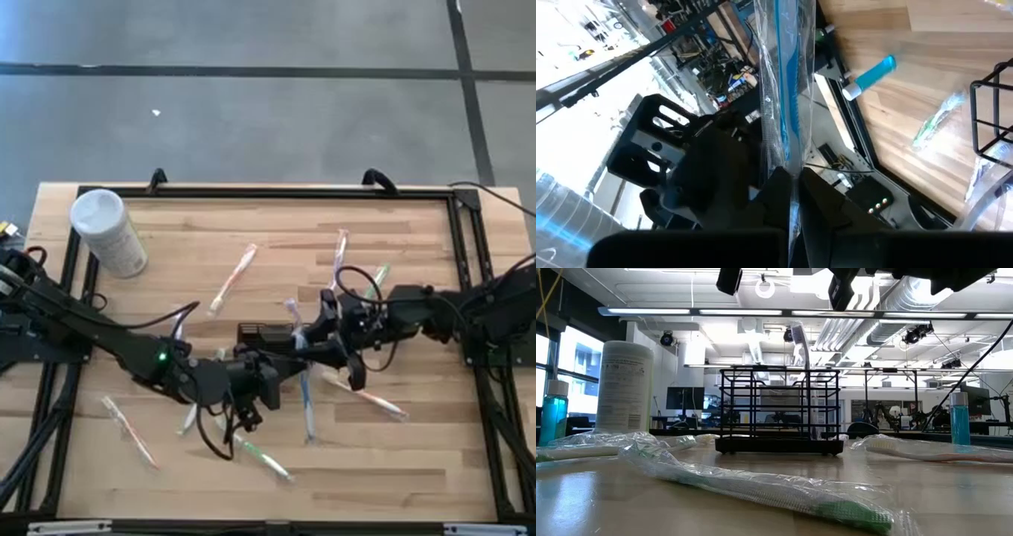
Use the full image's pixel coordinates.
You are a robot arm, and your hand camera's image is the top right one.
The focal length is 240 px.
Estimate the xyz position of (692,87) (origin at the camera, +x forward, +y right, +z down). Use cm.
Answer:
(409.9, -142.8, -83.1)

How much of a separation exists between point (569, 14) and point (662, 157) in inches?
185.34

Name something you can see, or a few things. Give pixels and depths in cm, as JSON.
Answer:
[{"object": "blue handle", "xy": [789, 97], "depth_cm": 9.9}]

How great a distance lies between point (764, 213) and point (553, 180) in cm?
270.1

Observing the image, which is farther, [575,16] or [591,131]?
[575,16]

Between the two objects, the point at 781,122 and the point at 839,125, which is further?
the point at 839,125

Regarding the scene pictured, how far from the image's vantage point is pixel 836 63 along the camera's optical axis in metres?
0.509

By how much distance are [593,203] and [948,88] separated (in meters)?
3.167

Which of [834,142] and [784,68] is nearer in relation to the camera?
[784,68]

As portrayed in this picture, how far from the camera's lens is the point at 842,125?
2.475 ft

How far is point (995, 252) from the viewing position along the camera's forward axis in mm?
35

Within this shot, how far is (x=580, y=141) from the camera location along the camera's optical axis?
2650mm

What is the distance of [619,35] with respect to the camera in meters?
4.024

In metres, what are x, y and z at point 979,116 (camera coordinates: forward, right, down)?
(0.299, 0.255, -0.025)

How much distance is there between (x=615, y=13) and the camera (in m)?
3.930

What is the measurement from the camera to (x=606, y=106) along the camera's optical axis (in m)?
3.275

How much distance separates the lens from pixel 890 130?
0.525 metres

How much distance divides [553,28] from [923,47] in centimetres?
445.2
